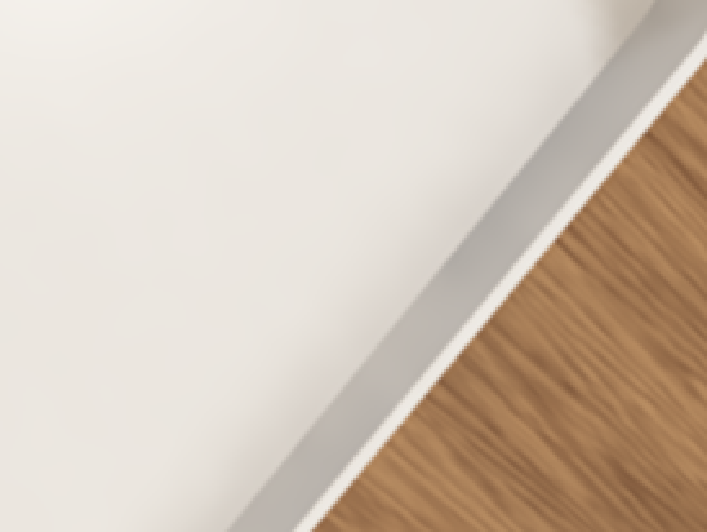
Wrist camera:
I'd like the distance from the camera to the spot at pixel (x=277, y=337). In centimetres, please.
34.2 centimetres
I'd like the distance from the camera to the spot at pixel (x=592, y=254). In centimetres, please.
35.2 centimetres
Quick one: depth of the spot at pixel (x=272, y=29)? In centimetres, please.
32.1 centimetres
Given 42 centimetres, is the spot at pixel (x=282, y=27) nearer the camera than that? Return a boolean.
True
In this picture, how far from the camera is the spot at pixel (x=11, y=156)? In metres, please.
0.320 metres
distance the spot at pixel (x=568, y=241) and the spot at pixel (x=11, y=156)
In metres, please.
0.127 metres
